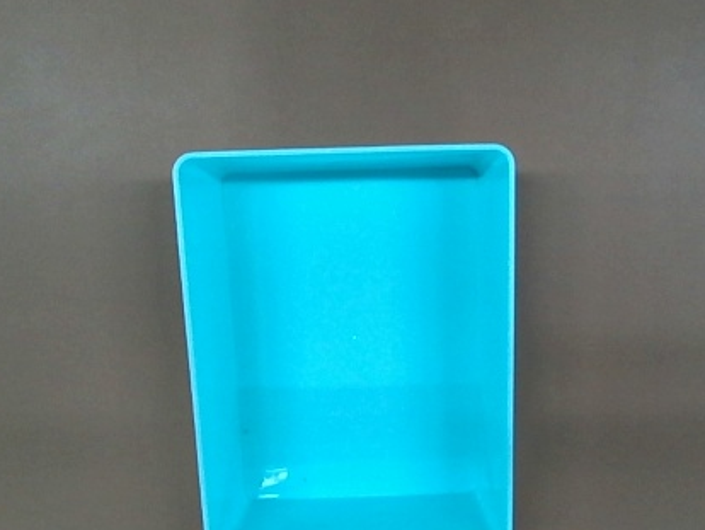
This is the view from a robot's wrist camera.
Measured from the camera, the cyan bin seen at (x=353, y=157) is 488 millimetres away.
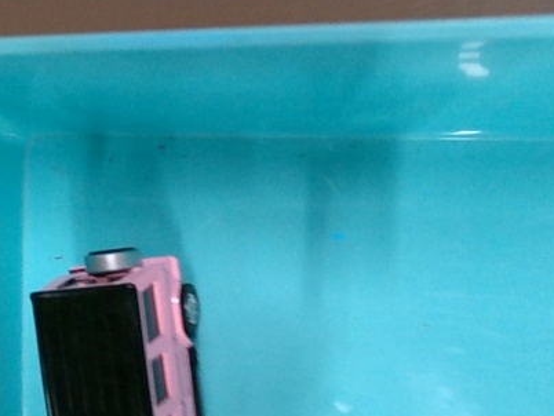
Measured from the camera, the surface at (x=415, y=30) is 120 millimetres away.
